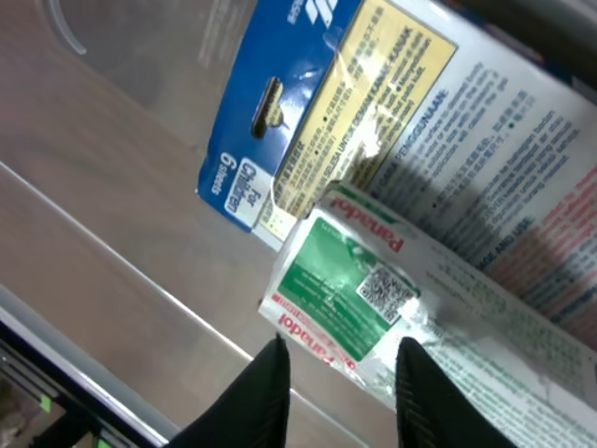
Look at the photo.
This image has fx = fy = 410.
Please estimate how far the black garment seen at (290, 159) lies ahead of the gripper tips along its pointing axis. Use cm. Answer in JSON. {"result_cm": null}
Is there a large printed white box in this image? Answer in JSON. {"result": true}
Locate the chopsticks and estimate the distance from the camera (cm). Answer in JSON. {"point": null, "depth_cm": null}
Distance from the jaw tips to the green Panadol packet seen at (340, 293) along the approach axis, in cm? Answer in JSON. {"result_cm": 2}
